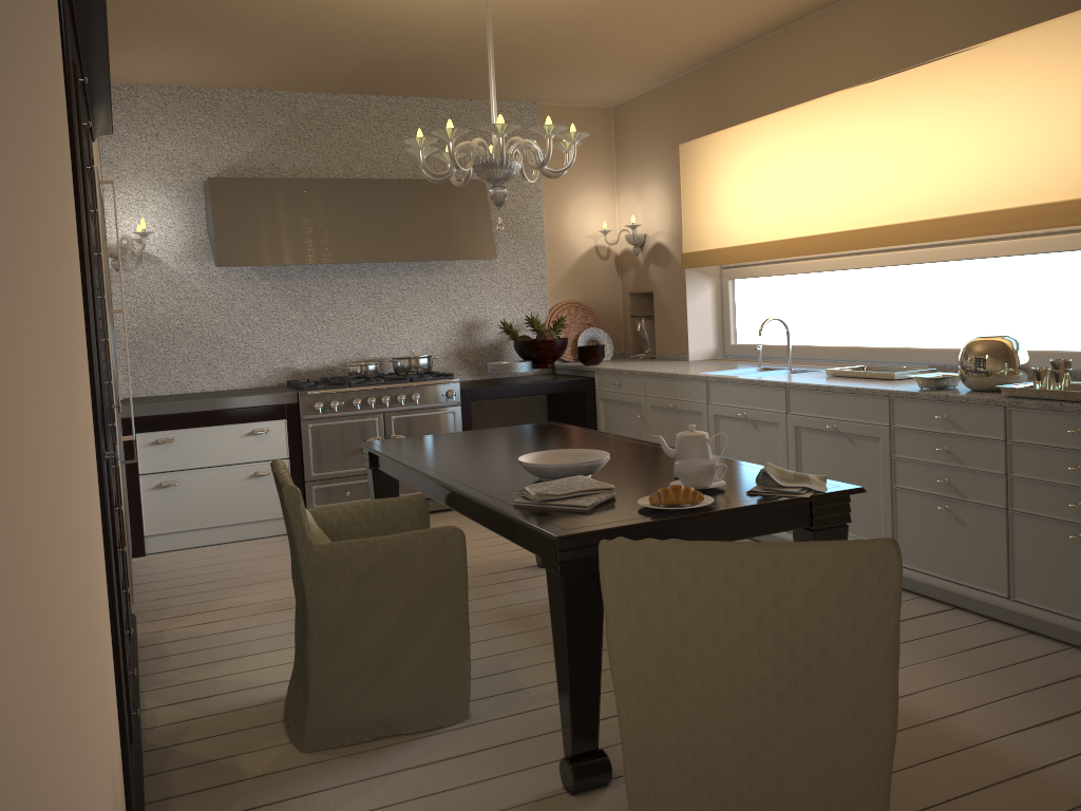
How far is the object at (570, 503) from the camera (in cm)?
252.3
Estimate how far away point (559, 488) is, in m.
2.532
